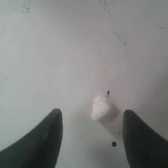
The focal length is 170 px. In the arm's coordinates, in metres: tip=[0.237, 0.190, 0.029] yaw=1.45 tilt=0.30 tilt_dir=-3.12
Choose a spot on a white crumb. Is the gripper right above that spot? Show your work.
White crumb: pixel (102, 109)
Spot straight below the gripper: (91, 114)
Gap right in the picture ≈ 0.007 m
Gap up in the picture ≈ 0.005 m
Picture right, in the arm's axes = (cos(yaw), sin(yaw)) = (cos(1.45), sin(1.45)) = (0.121, 0.993)
Picture up, in the arm's axes = (-sin(yaw), cos(yaw)) = (-0.993, 0.121)
Move = gap right × picture right + gap up × picture up = 0.007 × (0.121, 0.993) + 0.005 × (-0.993, 0.121) = (-0.004, 0.008) m
New position = tip + move = (0.237, 0.190) + (-0.004, 0.008) = (0.233, 0.198) m
Distance to move = √((-0.004)² + 0.008²) = 0.009 m
Lined up (within 0.02 m)? 0.009 < 0.02, so yes
